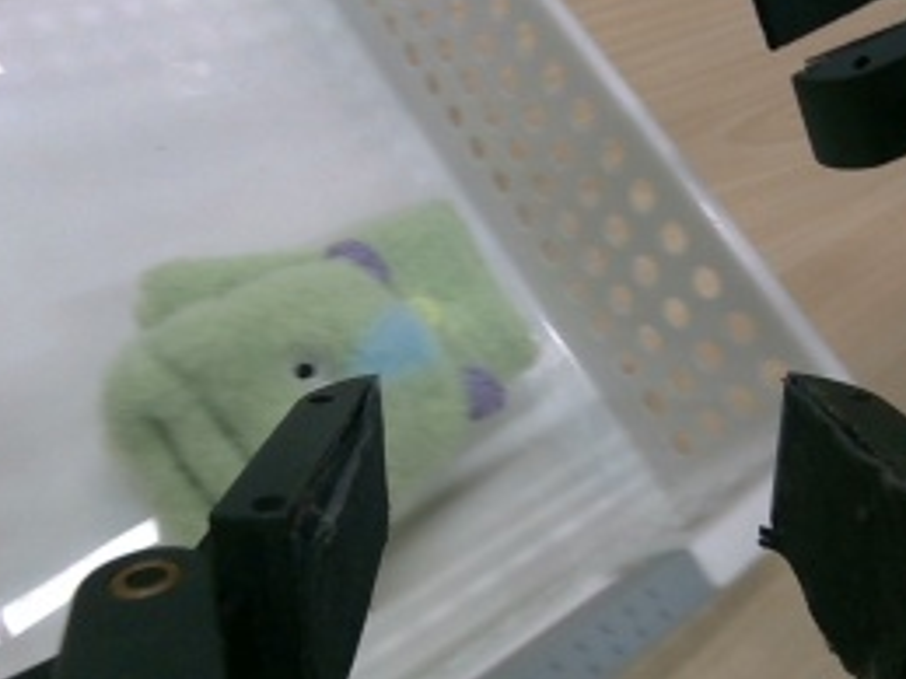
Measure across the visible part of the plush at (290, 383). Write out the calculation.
Physical size ≈ 11.1 cm
Endpoints: (110, 424), (530, 329)
Apparent size = √((530 − 110)² + (424 − 329)²) = 431 px
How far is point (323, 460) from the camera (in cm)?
8.1
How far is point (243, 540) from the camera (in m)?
0.070
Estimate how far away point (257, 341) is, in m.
0.167
